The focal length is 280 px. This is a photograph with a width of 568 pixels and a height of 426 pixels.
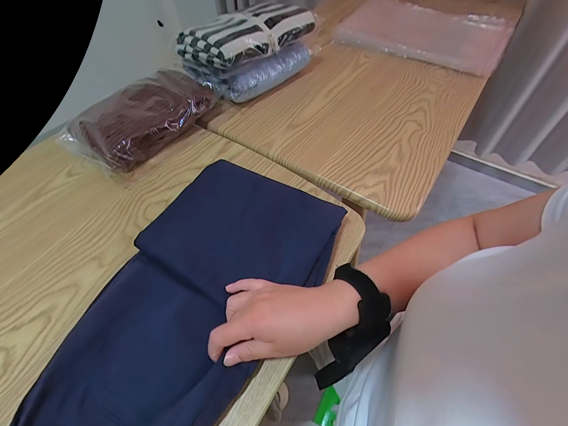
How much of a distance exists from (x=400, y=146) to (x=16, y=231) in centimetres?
63.0

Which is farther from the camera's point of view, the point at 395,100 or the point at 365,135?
the point at 395,100

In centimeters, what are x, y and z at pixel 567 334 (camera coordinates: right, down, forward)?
(14.6, 6.3, 14.3)

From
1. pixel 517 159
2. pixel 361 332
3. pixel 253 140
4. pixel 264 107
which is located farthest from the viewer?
pixel 517 159

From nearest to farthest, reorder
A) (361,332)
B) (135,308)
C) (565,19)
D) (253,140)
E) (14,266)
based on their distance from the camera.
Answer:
1. (361,332)
2. (135,308)
3. (14,266)
4. (253,140)
5. (565,19)

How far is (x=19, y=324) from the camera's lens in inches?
12.57

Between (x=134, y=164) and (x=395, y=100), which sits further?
(x=395, y=100)

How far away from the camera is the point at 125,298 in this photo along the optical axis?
31.5 cm

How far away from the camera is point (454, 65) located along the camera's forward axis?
70.0cm

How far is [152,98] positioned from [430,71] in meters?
0.651

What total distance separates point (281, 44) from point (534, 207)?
20.37 inches

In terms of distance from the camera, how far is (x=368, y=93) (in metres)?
0.629

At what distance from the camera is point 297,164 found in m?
0.480

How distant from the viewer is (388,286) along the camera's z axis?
278 mm

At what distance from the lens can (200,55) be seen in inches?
20.86

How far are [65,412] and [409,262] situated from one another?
14.13 inches

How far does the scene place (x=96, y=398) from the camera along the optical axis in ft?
0.849

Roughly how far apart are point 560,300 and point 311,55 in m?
0.642

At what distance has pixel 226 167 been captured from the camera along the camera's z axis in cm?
44.1

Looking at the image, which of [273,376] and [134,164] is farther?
[134,164]

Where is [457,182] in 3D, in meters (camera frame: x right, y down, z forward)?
(0.911, -0.160, 1.452)

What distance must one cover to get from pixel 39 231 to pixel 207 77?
39.9 centimetres

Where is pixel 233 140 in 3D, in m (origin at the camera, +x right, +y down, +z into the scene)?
(-0.097, -0.139, 0.527)
